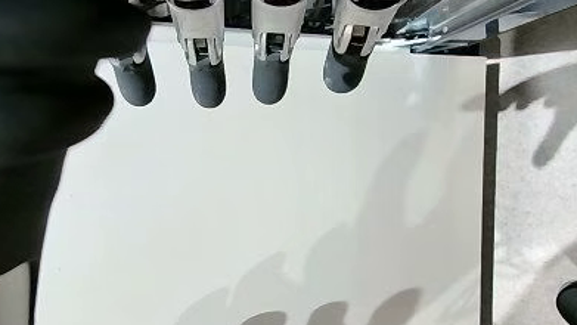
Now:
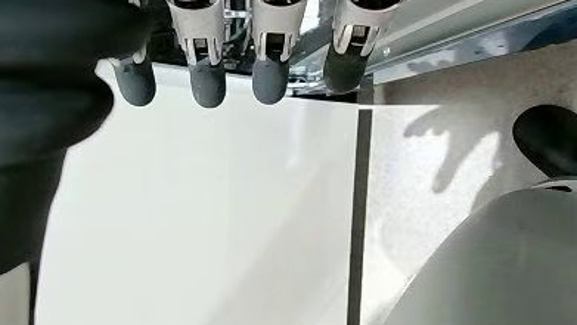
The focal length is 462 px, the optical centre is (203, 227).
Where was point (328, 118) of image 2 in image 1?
[454, 76]
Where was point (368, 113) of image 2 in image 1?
[495, 68]
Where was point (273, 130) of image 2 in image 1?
[394, 91]
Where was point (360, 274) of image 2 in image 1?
[493, 246]
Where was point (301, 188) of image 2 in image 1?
[426, 153]
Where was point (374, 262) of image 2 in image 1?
[508, 232]
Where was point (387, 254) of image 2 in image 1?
[525, 223]
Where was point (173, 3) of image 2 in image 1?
on the gripper
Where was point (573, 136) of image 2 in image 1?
out of view
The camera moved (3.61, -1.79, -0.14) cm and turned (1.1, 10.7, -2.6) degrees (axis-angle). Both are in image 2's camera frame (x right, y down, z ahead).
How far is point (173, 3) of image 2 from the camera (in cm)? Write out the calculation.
In image 1: it moves with the camera, so can't triangulate
Depth ≈ 13.8 cm
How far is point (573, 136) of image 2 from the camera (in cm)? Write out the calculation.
In image 1: out of view, so can't triangulate
Depth ≈ 55.9 cm
